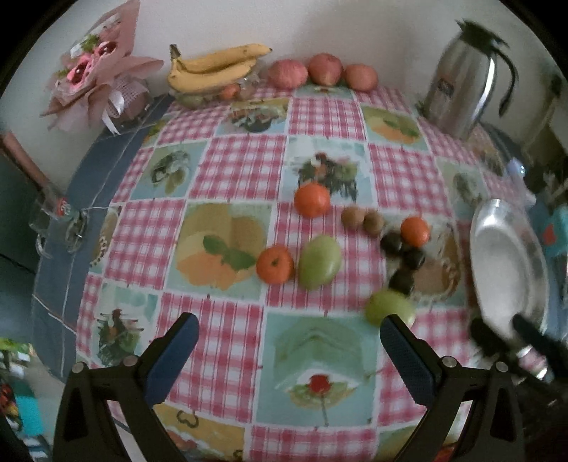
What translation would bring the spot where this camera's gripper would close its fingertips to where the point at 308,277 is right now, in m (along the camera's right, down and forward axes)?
(0.019, -0.011, 0.063)

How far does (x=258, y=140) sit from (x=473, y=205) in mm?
351

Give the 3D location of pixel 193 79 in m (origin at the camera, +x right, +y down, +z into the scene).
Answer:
(-0.181, -0.328, 0.293)

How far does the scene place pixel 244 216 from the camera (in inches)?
9.82

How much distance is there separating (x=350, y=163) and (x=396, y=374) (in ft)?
0.87

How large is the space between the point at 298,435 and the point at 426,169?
38.1 cm

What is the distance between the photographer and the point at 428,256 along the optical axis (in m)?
0.22

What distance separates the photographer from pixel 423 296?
0.20m

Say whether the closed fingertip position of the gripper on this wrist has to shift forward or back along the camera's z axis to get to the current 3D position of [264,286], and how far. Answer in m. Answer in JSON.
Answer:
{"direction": "forward", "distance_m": 0.088}

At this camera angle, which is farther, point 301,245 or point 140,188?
point 140,188

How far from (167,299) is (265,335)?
119mm

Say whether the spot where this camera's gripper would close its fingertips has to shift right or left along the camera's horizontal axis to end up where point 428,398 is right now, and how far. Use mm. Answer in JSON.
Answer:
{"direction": "right", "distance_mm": 52}

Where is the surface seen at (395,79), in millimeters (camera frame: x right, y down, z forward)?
(253, -402, 348)

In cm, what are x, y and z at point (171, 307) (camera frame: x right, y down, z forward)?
(-12.8, 6.4, 21.2)

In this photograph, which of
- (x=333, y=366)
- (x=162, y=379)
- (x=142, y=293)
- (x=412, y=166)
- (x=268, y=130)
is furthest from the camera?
(x=268, y=130)

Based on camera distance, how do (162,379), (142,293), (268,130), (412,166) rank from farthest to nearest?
(268,130) → (412,166) → (142,293) → (162,379)

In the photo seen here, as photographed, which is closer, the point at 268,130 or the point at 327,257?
the point at 327,257

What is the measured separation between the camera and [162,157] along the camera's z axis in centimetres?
30.2

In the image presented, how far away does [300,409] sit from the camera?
166 millimetres

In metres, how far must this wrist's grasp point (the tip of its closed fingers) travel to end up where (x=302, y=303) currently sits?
0.08

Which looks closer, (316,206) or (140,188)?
(316,206)

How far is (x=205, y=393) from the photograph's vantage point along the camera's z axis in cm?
17.3

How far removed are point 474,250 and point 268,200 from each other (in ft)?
0.85

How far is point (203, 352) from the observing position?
19.2 cm

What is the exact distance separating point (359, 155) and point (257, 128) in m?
0.16

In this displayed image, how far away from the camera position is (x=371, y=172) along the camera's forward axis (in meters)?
0.27

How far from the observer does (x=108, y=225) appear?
0.26 m
